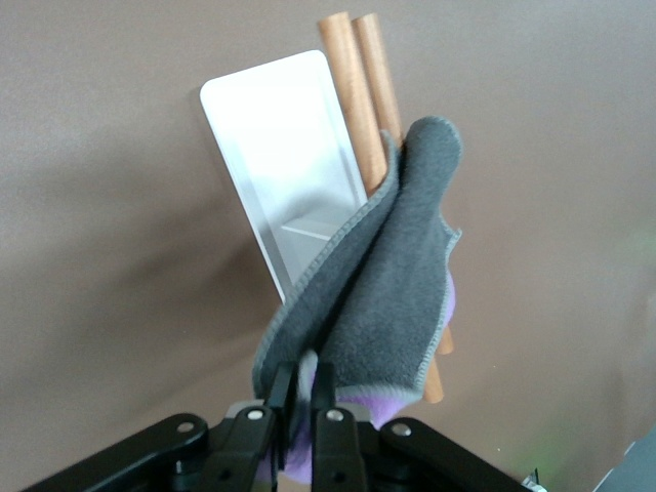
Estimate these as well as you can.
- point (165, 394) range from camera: 29.7 centimetres.
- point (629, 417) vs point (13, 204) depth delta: 54.3 centimetres.
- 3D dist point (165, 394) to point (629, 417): 88.5 centimetres.
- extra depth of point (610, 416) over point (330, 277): 54.8 centimetres.
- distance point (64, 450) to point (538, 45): 59.0 centimetres.
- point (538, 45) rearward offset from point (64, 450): 18.7 centimetres.
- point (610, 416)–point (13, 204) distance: 92.1 centimetres.
